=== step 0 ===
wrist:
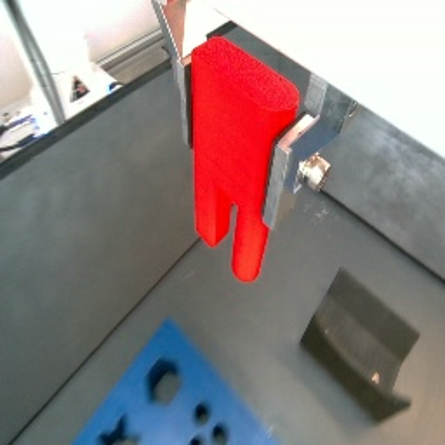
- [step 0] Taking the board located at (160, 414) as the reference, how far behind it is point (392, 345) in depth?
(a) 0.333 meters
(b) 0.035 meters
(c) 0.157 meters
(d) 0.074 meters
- d
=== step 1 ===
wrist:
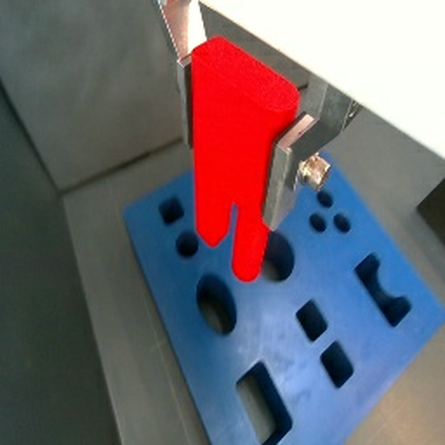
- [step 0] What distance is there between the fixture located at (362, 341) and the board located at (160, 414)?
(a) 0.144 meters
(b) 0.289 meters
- b
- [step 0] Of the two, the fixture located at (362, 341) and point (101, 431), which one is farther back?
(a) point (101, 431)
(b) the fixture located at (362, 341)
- b
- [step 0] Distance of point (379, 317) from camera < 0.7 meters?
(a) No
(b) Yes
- b
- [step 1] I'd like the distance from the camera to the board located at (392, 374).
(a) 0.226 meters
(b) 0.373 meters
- a
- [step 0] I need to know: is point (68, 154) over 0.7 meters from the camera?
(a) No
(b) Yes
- a
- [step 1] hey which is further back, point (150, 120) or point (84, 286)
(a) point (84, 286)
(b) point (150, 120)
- b
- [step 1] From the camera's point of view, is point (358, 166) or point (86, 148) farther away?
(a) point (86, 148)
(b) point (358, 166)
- b
